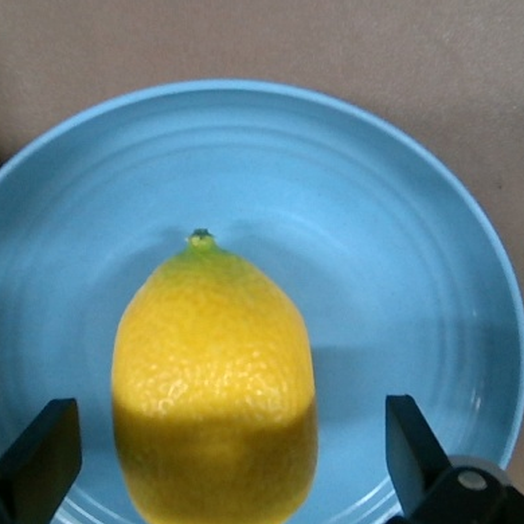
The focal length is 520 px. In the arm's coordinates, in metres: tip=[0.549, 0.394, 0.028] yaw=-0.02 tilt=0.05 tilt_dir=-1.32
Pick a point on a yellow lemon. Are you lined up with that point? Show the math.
Yellow lemon: pixel (214, 401)
Going straight down, the gripper lands at: (233, 403)
Gap right in the picture ≈ -0.003 m
Gap up in the picture ≈ 0.018 m
Picture right, in the arm's axes = (cos(yaw), sin(yaw)) = (cos(-0.02), sin(-0.02)) = (1.000, -0.020)
Picture up, in the arm's axes = (-sin(yaw), cos(yaw)) = (0.020, 1.000)
Move = gap right × picture right + gap up × picture up = -0.003 × (1.000, -0.020) + 0.018 × (0.020, 1.000) = (-0.003, 0.018) m
Goal = tip + move = (0.549, 0.394) + (-0.003, 0.018) = (0.546, 0.412) m
Distance to move = √((-0.003)² + 0.018²) = 0.018 m
Lined up (within 0.02 m)? 0.018 < 0.02, so yes
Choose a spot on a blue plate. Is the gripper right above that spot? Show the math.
Blue plate: pixel (399, 239)
Going straight down, the gripper lands at: (233, 403)
Gap right in the picture ≈ 0.054 m
Gap up in the picture ≈ 0.049 m
Picture right, in the arm's axes = (cos(yaw), sin(yaw)) = (cos(-0.02), sin(-0.02)) = (1.000, -0.020)
Picture up, in the arm's axes = (-sin(yaw), cos(yaw)) = (0.020, 1.000)
Move = gap right × picture right + gap up × picture up = 0.054 × (1.000, -0.020) + 0.049 × (0.020, 1.000) = (0.055, 0.048) m
Goal = tip + move = (0.549, 0.394) + (0.055, 0.048) = (0.604, 0.442) m
Distance to move = √(0.055² + 0.048²) = 0.073 m
Lined up (within 0.02 m)? 0.073 ≥ 0.02, so no
